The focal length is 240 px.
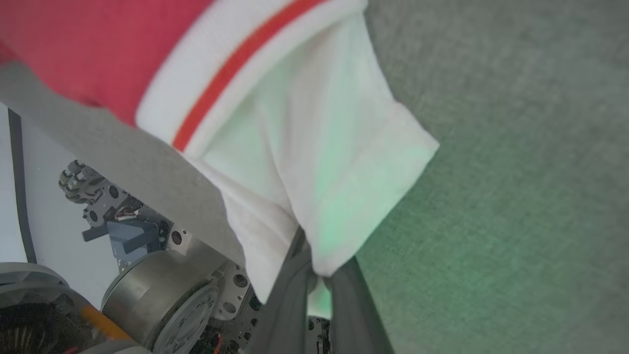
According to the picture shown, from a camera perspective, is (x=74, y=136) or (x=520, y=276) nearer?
(x=520, y=276)

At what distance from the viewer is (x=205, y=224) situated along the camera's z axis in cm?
13.0

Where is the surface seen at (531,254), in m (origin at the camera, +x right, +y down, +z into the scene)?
(0.069, 0.025, 0.074)

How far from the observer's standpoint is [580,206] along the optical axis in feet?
0.21

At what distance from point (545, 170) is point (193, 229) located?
0.498ft

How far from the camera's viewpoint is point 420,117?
7.1 cm

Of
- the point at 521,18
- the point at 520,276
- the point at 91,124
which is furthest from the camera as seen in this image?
the point at 91,124

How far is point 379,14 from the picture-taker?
2.57 inches

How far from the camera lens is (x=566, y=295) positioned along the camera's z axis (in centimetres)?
7.5

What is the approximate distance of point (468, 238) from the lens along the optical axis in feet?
0.26

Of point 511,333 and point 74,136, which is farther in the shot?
point 74,136

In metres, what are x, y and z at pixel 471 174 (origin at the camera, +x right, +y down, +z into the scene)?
(0.048, -0.001, 0.072)

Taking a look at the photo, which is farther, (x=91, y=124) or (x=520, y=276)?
(x=91, y=124)

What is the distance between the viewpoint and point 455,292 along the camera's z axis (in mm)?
88

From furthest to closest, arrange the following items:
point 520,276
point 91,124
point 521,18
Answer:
point 91,124
point 520,276
point 521,18

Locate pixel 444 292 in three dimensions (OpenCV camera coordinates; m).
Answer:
(0.049, 0.043, 0.090)

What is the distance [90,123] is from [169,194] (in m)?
0.06

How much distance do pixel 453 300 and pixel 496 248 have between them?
0.090 ft

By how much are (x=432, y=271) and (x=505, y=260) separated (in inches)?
0.92

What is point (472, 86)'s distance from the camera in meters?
0.07

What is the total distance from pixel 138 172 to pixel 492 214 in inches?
6.45

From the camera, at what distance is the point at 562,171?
64mm

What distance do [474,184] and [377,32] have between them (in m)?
0.05
